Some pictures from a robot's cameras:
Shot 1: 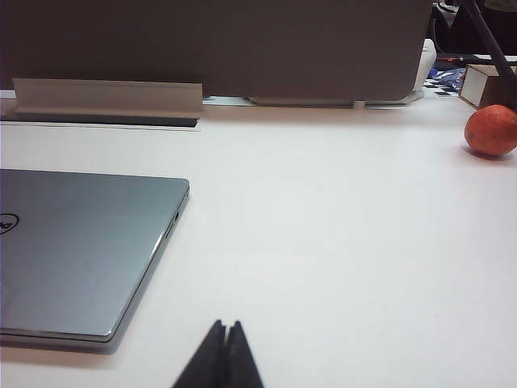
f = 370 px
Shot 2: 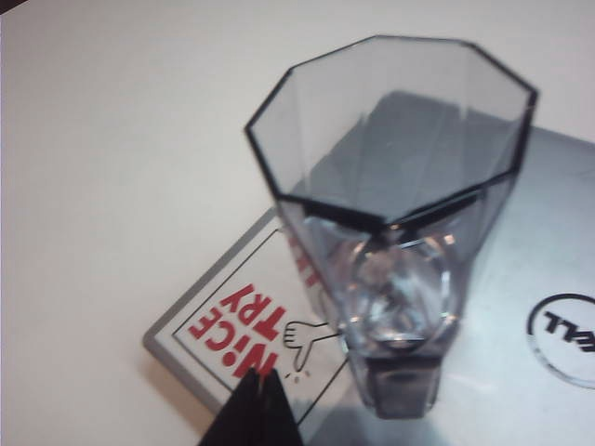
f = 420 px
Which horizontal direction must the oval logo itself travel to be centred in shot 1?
right
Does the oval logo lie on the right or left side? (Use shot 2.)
right
